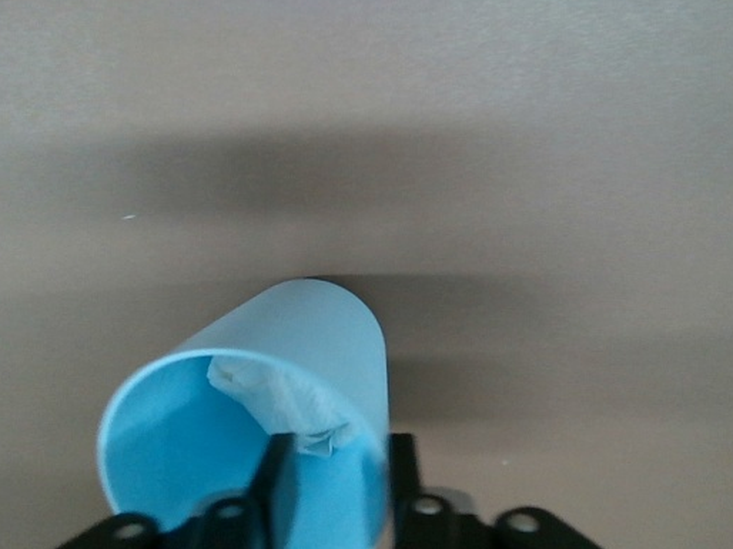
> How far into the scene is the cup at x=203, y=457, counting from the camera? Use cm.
The cup at x=203, y=457 sits about 18.2 centimetres away.
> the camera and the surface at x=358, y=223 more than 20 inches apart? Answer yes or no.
no
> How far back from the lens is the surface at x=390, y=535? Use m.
Around 0.246 metres.
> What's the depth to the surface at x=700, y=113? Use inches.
Estimated at 7.0 inches.
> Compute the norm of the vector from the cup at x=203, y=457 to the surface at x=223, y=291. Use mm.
approx 65 millimetres
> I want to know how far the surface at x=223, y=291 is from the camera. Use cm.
Roughly 21.9 centimetres.
